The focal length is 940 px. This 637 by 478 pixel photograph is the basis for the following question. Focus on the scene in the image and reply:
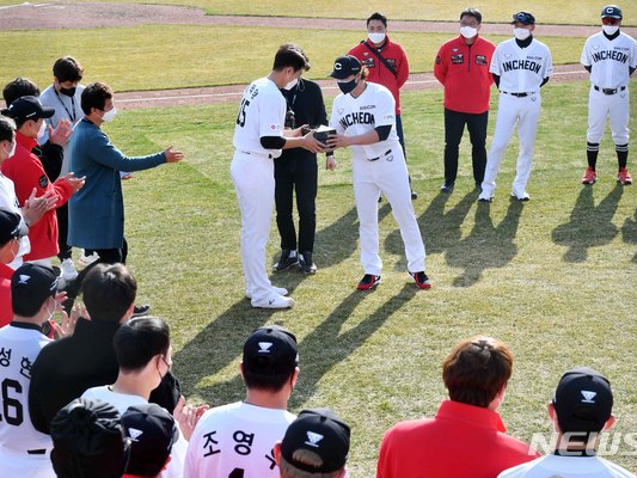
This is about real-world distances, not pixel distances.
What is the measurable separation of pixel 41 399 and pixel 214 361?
3351 millimetres

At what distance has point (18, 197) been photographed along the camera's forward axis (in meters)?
7.62

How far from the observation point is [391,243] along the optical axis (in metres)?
10.8

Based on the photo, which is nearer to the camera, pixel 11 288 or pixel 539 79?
pixel 11 288

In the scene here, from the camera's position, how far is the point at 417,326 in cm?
838

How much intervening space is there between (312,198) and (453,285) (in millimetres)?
1760

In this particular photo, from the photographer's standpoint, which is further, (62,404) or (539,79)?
(539,79)

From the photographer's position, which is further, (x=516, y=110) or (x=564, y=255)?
(x=516, y=110)

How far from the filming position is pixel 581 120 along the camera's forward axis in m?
16.0

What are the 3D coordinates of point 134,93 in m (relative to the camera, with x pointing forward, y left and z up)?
(18.92, 3.69, 2.91)

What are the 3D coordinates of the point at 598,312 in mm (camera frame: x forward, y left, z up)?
(8584, -2553, -671)

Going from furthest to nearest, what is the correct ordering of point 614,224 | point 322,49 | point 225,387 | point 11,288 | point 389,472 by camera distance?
1. point 322,49
2. point 614,224
3. point 225,387
4. point 11,288
5. point 389,472

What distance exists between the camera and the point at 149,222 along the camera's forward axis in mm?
11366

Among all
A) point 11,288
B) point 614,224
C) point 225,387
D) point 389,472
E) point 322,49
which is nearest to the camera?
point 389,472

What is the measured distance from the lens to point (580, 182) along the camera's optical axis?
498 inches

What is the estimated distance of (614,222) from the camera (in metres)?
11.1

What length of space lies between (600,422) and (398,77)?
9064 mm

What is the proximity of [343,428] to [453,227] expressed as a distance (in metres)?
7.91

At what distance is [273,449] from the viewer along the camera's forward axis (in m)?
3.88

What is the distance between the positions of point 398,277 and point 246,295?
159 centimetres

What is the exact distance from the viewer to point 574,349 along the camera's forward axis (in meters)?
7.84

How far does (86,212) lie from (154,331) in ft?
13.9

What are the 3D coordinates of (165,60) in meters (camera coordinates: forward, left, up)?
(22.84, 3.70, 4.33)
